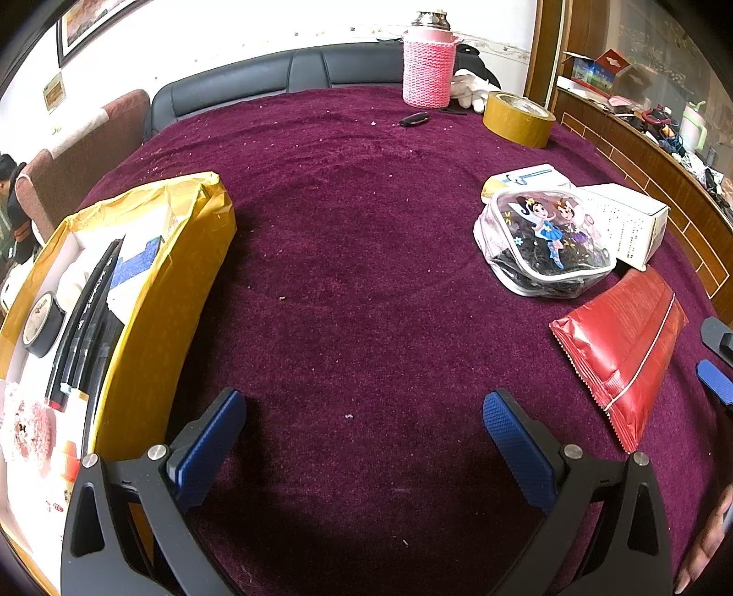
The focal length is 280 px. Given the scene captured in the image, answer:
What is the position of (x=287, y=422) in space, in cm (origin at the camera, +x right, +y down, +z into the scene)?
(-3.2, 4.7, 10.7)

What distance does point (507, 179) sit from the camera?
0.189m

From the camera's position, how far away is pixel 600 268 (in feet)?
0.419

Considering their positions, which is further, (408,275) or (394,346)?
(408,275)

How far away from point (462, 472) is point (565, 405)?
63mm

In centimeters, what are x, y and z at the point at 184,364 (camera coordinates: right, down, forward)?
(-9.2, 2.8, 12.0)

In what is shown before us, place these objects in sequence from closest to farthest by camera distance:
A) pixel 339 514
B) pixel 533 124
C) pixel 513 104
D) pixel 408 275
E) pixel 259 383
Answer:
1. pixel 339 514
2. pixel 259 383
3. pixel 408 275
4. pixel 533 124
5. pixel 513 104

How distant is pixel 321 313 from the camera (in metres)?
0.138

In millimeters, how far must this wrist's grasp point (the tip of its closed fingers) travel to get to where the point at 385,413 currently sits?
24

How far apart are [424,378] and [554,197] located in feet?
0.482

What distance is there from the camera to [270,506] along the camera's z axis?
0.280 ft

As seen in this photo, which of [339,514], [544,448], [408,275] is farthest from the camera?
[408,275]

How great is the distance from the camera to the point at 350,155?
243 mm

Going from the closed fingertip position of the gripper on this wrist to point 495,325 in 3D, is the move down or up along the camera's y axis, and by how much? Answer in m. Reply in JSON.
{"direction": "up", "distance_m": 0.026}

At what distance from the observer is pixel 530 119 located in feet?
0.863

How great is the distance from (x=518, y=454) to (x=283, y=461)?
8.7 cm

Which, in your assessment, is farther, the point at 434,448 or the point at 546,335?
the point at 546,335

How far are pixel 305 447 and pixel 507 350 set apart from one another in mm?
102

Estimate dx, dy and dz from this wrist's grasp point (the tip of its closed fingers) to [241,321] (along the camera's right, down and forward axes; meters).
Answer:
(-0.064, -0.028, 0.005)

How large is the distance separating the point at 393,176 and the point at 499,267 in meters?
0.124

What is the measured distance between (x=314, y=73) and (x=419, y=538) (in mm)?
1477

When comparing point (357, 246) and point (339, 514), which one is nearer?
point (339, 514)

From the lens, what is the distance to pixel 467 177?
8.75 inches

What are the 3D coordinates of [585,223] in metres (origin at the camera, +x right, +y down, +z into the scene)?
(0.147, -0.058, 0.140)

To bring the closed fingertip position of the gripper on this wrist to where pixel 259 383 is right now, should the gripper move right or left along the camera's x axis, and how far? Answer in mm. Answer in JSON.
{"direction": "left", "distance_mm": 47}

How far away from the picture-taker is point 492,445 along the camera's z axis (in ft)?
0.325

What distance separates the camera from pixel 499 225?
13.4 cm
